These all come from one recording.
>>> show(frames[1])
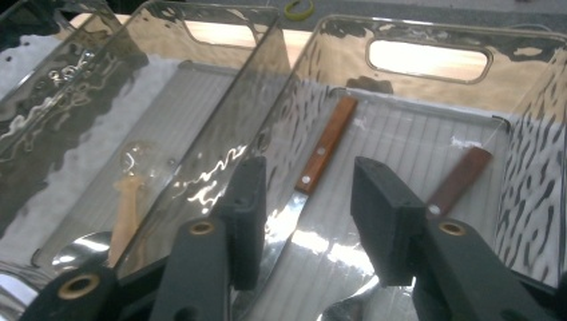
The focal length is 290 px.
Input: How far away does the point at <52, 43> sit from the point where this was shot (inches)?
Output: approximately 15.8 in
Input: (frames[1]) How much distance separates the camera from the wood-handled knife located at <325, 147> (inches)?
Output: approximately 9.4 in
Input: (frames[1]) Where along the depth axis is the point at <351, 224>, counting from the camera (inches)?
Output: approximately 8.4 in
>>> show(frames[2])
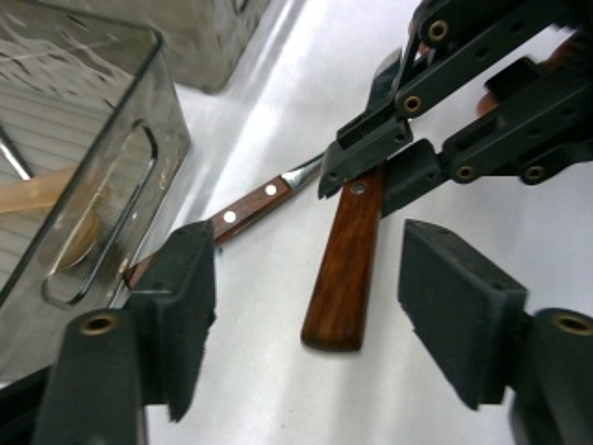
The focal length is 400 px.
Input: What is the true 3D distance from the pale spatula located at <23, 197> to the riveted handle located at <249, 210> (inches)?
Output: approximately 4.7 in
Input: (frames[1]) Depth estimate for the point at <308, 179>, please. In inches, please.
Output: approximately 9.0 in
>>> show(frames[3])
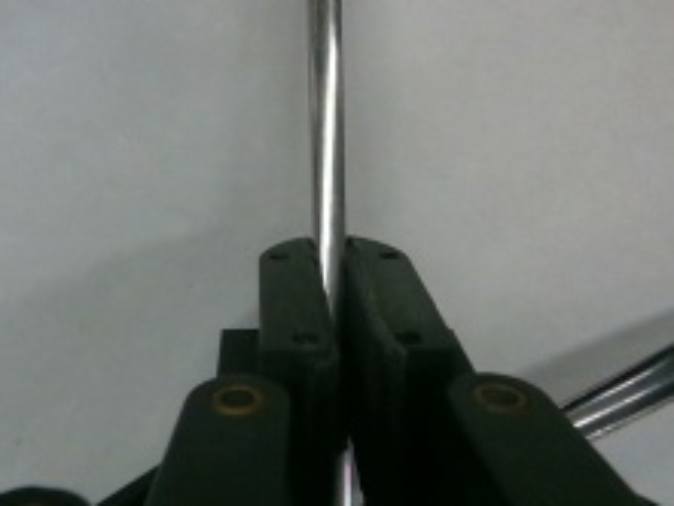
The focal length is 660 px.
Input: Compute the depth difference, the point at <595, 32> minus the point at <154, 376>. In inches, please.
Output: approximately 0.9 in
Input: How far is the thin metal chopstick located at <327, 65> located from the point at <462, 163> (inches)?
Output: approximately 1.2 in
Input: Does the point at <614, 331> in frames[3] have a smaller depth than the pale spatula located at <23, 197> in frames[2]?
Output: yes
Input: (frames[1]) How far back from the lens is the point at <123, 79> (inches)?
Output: approximately 11.4 in
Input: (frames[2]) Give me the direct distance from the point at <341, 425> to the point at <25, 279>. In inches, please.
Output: approximately 5.6 in
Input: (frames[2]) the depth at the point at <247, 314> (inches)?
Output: approximately 7.9 in
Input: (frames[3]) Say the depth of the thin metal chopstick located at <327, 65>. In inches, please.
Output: approximately 4.9 in
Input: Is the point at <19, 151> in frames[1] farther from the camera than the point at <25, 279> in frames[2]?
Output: yes
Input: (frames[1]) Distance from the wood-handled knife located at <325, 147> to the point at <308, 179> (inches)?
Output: approximately 1.3 in
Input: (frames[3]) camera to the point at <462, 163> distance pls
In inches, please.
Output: approximately 5.0 in
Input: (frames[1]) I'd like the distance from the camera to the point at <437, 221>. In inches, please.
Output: approximately 2.7 in
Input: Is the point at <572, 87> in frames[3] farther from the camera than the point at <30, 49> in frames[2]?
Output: no
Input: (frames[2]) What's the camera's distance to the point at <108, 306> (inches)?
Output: approximately 7.7 in
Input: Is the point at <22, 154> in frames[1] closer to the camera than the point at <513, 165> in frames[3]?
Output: no
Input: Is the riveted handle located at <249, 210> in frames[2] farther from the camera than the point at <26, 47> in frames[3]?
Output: yes
